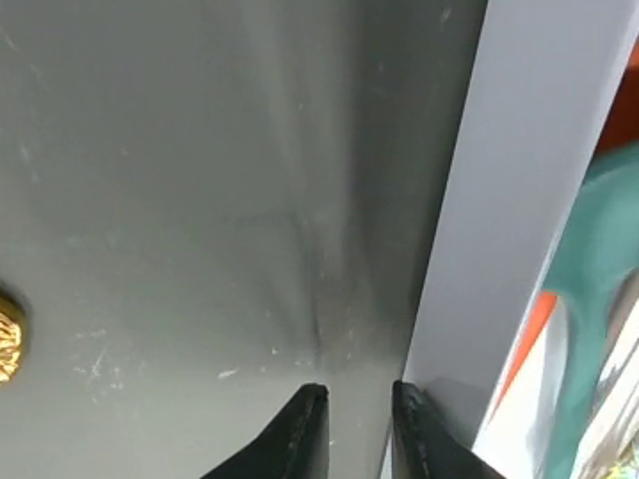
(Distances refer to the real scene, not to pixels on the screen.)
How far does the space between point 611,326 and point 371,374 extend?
5.4 cm

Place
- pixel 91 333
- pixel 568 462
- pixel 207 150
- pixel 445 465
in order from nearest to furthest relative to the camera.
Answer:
pixel 445 465, pixel 207 150, pixel 91 333, pixel 568 462

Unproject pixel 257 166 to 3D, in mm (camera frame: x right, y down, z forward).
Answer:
(-10, -12, 118)

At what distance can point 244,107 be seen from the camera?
0.111m

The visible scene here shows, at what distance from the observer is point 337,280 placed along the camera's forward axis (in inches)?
5.41

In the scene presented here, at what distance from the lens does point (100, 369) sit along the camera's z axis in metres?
0.146

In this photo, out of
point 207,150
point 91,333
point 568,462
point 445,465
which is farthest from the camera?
point 568,462

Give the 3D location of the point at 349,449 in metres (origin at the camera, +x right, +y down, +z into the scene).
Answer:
(0.008, 0.055, 0.178)

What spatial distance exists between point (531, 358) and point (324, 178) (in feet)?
0.208

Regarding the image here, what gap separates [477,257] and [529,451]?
0.275ft

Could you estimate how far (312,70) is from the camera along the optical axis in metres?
0.108

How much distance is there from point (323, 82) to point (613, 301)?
6.8cm

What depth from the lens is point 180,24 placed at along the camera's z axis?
4.00 inches

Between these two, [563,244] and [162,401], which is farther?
[162,401]

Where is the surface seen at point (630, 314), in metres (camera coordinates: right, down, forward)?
(0.062, 0.015, 0.135)

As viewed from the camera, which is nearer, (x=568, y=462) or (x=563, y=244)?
(x=563, y=244)

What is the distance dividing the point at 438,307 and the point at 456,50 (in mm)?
48

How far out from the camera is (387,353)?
0.507ft

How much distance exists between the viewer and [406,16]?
105 millimetres

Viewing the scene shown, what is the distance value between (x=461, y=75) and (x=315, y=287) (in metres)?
0.049

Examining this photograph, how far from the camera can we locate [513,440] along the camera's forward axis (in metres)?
0.173

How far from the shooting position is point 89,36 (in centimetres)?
10.1

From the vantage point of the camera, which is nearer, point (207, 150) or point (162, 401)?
point (207, 150)
